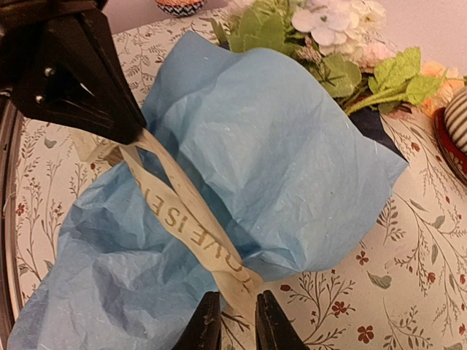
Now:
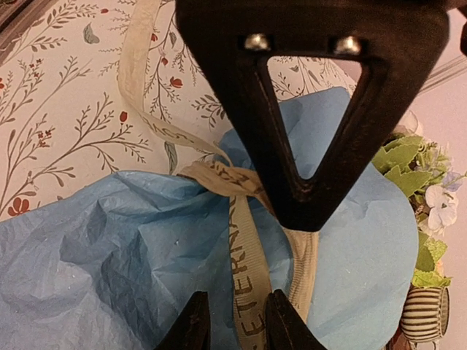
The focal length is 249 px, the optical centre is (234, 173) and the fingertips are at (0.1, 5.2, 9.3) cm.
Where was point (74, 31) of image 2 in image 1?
[40, 149]
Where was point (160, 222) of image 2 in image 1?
[112, 195]
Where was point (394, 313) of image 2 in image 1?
[345, 136]
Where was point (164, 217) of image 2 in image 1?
[113, 190]
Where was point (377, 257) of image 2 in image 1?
[251, 101]
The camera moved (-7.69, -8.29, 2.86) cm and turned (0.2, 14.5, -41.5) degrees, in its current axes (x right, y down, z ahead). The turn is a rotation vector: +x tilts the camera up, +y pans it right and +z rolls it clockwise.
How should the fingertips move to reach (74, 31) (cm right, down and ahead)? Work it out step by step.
In image 1: (40, 149)
Lens distortion: too large to triangulate
Estimated depth ≈ 15.6 cm
Right of the camera ≈ -13.5 cm
Down from the camera ≈ -12.0 cm
Offset = (right, down, depth) - fingertips = (-13.5, -12.0, 15.6) - (0.1, 5.2, 9.3) = (-13.6, -17.2, 6.3) cm
If I closed now, would that point be between the fingertips? no
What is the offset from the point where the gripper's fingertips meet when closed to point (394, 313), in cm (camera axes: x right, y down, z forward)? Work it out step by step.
In image 1: (345, 136)
Lens distortion: too large to triangulate
Estimated depth ≈ 12.5 cm
Right of the camera ≈ 10.7 cm
Down from the camera ≈ 9.4 cm
Offset = (right, down, depth) - fingertips = (10.7, 9.4, 12.5) - (0.1, 5.2, 9.3) = (10.6, 4.2, 3.2) cm
If I closed now, would that point be between the fingertips? no
